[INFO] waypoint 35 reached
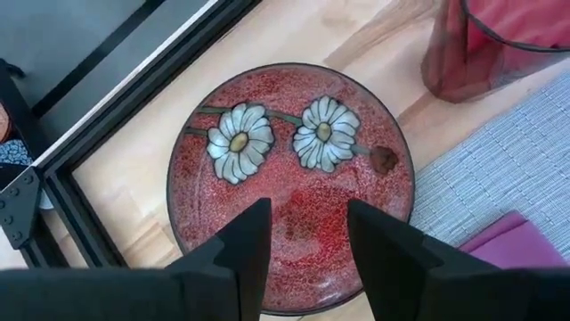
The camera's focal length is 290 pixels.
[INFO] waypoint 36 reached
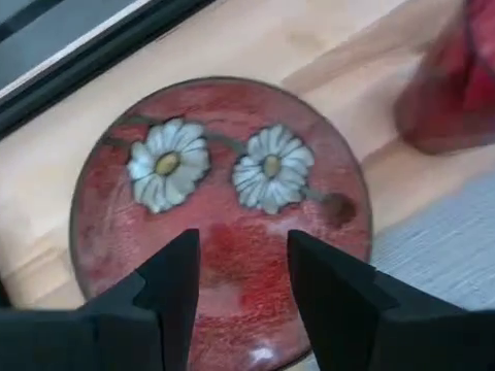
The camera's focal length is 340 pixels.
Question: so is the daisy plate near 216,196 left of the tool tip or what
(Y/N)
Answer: Y

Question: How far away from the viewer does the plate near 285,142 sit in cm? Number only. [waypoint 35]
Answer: 26.7

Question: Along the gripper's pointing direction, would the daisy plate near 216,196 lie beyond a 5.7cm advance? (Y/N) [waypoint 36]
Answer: Y

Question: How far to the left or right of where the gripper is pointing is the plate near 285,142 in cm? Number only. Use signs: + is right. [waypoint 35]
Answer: -1.3

